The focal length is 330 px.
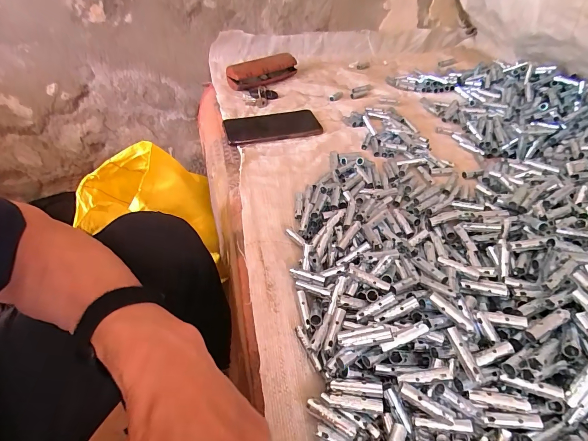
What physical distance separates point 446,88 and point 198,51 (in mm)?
533

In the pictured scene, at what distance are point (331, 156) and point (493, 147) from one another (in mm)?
267

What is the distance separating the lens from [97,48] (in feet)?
2.123

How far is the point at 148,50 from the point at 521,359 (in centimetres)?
79.7

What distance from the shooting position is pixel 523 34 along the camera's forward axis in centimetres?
64.7

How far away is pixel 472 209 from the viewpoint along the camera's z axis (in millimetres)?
417

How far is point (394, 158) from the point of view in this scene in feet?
1.695

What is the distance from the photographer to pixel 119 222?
1.181ft

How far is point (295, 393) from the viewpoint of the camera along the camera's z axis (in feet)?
0.911

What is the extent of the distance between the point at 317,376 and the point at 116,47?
72.7 cm

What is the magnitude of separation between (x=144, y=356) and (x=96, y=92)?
27.69 inches

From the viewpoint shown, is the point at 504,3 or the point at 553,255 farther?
the point at 504,3

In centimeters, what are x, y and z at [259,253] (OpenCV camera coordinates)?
(-3.9, 3.6, 36.3)

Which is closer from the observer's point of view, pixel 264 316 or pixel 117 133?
pixel 264 316

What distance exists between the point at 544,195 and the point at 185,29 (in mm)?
694

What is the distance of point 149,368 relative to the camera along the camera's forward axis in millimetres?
211

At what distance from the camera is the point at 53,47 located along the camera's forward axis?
2.054ft

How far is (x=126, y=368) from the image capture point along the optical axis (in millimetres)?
213

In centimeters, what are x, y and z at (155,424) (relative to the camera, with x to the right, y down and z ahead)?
(-7.9, 11.5, 18.8)

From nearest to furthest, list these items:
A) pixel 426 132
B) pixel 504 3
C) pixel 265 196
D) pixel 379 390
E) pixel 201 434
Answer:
pixel 201 434, pixel 379 390, pixel 265 196, pixel 426 132, pixel 504 3

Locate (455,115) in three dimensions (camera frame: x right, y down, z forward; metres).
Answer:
(0.302, -0.197, 0.608)

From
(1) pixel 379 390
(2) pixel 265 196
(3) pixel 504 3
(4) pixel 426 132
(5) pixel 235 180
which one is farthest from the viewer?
(3) pixel 504 3
